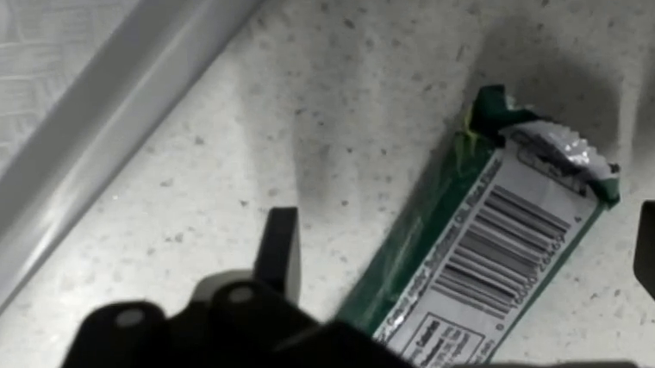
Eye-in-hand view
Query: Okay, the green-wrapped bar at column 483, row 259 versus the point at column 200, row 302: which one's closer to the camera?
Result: The closer one is the point at column 200, row 302.
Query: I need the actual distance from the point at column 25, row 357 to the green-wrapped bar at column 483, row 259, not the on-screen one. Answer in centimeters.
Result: My estimate is 13.3 centimetres.
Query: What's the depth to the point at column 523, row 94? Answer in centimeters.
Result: I'd say 16.9 centimetres.
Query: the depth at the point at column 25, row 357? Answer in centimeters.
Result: Roughly 18.7 centimetres.
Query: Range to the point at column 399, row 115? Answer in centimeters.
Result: The camera is 16.8 centimetres from the point at column 399, row 115.
